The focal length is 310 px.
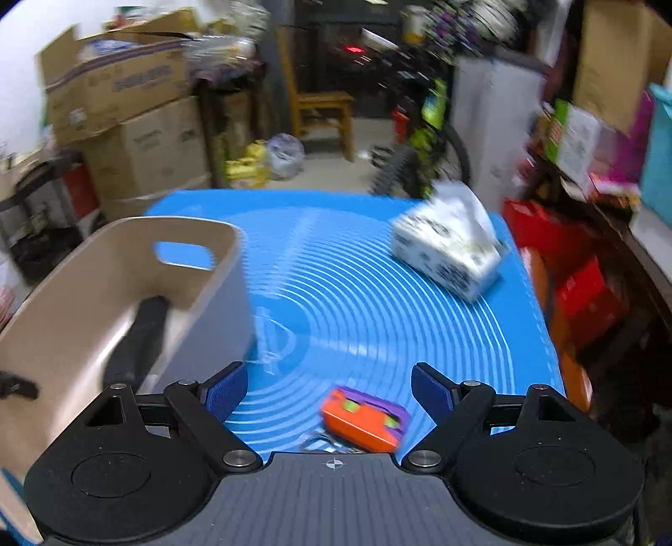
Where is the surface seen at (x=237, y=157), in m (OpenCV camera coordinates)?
(-0.505, -0.714, 1.452)

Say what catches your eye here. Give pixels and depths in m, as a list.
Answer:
- blue silicone mat [378, 303]: 0.358 m
- bin [105, 269]: 0.293 m
- tissue pack [452, 248]: 0.344 m

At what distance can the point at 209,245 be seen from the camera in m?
0.286

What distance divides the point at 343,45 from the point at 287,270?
292.5cm

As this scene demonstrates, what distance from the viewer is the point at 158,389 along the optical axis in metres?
0.150

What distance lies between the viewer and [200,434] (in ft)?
0.209

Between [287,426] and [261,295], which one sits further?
[261,295]

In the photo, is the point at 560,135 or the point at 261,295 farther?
the point at 560,135

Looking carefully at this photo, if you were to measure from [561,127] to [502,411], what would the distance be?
1.042m

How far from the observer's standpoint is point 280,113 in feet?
6.100

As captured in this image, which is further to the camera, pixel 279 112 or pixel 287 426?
pixel 279 112

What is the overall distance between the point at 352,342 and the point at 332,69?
3.036 m

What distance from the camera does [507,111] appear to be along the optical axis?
38.81 inches

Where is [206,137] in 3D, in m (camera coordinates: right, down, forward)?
(-0.529, -0.654, 1.094)

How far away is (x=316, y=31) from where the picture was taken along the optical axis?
210.8cm

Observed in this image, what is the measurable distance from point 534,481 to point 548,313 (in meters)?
0.617

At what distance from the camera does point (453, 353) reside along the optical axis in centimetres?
30.2

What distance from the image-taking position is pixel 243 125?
1431 millimetres
